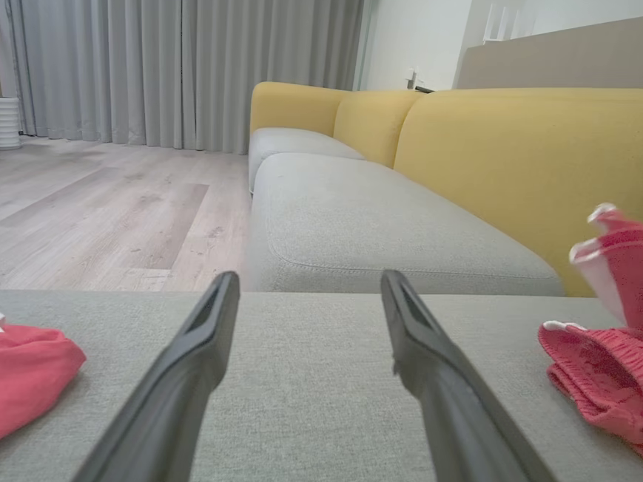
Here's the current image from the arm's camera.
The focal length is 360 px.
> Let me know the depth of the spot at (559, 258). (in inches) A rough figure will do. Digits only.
30
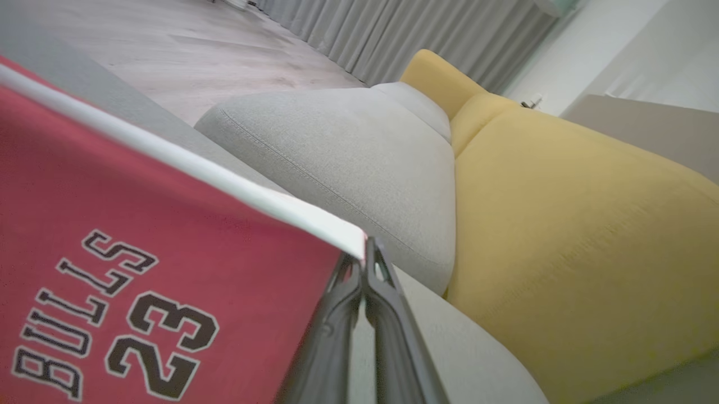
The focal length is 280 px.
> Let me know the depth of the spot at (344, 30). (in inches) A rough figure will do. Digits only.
123
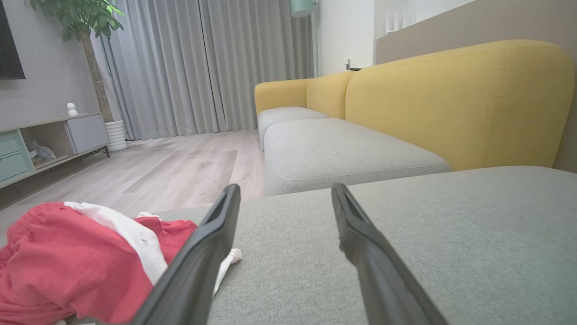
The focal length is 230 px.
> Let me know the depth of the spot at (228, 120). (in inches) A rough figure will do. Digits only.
144
